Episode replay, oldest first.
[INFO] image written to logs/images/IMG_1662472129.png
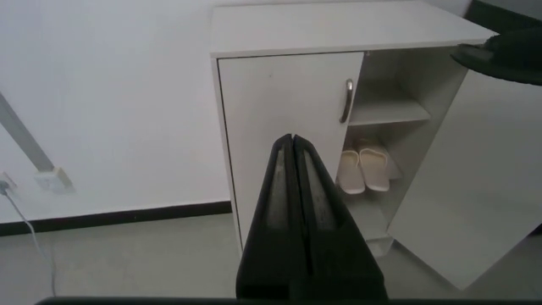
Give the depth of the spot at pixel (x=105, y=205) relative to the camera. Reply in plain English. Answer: 106.3 cm.
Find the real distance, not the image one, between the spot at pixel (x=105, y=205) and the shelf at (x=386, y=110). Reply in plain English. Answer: Close to 105.1 cm.
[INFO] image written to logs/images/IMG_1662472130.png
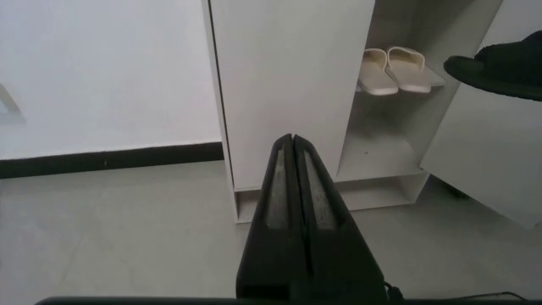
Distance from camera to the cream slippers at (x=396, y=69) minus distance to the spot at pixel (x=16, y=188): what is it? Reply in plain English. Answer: About -23.0 cm.
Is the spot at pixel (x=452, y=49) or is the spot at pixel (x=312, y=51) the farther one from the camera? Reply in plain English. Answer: The spot at pixel (x=452, y=49), it's more distant.
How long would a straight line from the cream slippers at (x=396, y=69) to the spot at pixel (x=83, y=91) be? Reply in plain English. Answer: Straight line: 82.8 cm.
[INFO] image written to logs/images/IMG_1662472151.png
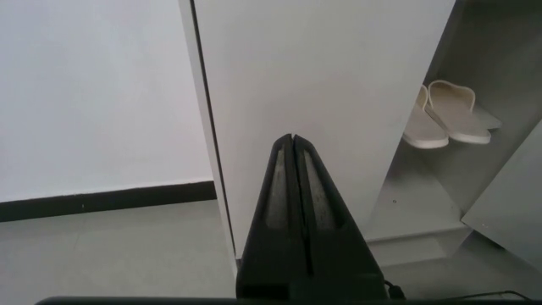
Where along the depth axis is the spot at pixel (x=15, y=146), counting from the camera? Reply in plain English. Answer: The spot at pixel (x=15, y=146) sits about 63.0 cm away.
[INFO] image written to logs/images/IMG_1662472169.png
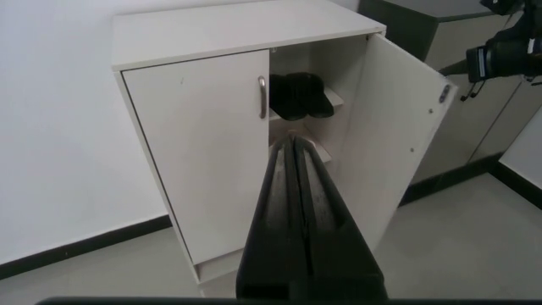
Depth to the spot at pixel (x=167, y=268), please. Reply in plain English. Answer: Around 102.5 cm.
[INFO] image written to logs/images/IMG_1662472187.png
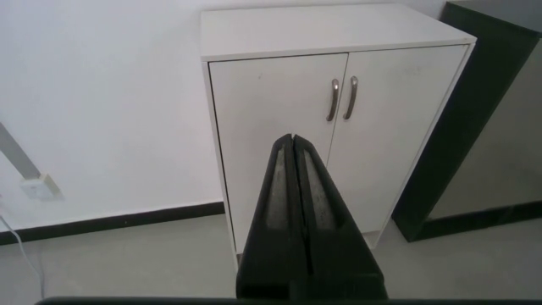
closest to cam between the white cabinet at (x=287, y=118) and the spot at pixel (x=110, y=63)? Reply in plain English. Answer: It looks like the white cabinet at (x=287, y=118) is nearer.
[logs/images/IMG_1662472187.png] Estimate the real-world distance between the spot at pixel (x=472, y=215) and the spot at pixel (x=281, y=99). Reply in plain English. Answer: Somewhere around 102.4 cm.
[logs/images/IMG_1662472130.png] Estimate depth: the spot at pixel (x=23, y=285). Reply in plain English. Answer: Looks like 68.9 cm.
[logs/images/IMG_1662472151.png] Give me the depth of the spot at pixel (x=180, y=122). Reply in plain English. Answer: 64.7 cm, roughly.
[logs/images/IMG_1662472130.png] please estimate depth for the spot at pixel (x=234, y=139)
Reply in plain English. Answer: 55.6 cm.
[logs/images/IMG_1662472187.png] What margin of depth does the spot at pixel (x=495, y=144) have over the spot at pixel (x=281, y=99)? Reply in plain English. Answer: By about 26.9 cm.
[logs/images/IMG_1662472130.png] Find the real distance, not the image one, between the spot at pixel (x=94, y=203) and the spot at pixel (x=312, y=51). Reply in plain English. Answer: Best guess: 78.7 cm.
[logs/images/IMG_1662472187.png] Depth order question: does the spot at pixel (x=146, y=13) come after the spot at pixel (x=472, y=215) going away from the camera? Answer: no
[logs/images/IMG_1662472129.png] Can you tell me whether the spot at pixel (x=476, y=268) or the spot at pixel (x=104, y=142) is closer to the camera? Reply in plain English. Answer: The nearer one is the spot at pixel (x=476, y=268).
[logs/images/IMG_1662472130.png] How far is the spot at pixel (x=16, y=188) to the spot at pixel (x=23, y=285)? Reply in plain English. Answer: Just about 35.2 cm.
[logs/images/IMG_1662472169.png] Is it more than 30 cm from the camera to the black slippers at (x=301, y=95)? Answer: yes
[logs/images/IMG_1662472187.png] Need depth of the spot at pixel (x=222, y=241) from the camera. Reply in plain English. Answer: The camera is 111.1 cm from the spot at pixel (x=222, y=241).
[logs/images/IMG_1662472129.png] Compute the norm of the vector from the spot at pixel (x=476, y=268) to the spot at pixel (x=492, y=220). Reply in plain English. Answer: roughly 17.7 cm
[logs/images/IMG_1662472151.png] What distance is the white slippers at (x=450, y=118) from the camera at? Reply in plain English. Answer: About 47.6 cm from the camera.
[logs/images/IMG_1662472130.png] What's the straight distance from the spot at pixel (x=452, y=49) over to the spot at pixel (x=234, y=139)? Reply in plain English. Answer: Best guess: 53.1 cm.
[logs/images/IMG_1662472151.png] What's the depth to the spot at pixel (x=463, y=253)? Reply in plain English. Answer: 71.5 cm or so.
